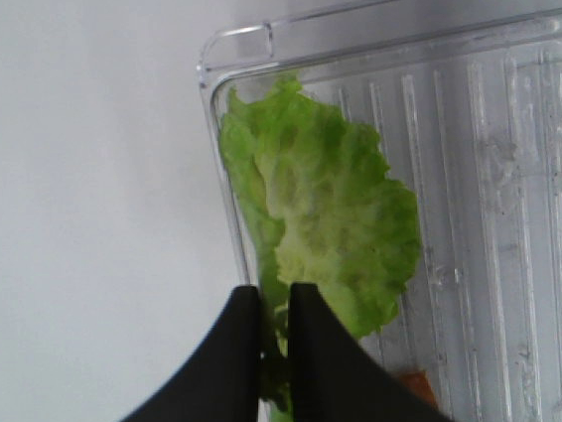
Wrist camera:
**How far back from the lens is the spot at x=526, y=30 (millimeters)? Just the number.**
164

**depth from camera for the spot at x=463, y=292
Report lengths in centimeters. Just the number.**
18.8

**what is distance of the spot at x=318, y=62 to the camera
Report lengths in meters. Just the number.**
0.171

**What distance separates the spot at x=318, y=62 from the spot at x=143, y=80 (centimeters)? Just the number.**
6.4

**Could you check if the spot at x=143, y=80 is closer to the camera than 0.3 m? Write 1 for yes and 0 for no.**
1

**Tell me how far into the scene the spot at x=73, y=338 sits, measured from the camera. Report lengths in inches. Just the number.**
8.1

